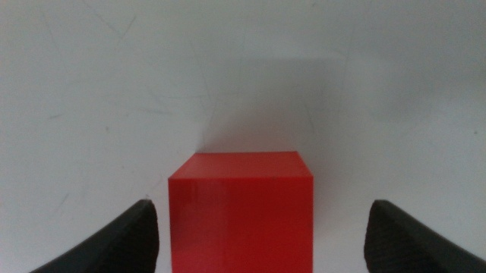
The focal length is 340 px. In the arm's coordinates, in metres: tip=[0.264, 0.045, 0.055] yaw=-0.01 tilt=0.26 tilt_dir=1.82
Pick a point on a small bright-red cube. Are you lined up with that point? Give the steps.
Small bright-red cube: at (241, 211)
Spot straight below the gripper: (262, 227)
Error right in the image ≈ -0.007 m
Error up in the image ≈ 0.006 m
Image right, in the arm's axes = (cos(yaw), sin(yaw)) = (cos(-0.01), sin(-0.01)) = (1.000, -0.010)
Image up, in the arm's axes = (-sin(yaw), cos(yaw)) = (0.010, 1.000)
Move = error right × image right + error up × image up = -0.007 × (1.000, -0.010) + 0.006 × (0.010, 1.000) = (-0.007, 0.006) m
Target = tip + move = (0.264, 0.045) + (-0.007, 0.006) = (0.257, 0.051) m
Length of the move = √((-0.007)² + 0.006²) = 0.009 m
Lined up (within 0.02 m)? 0.009 < 0.02, so yes
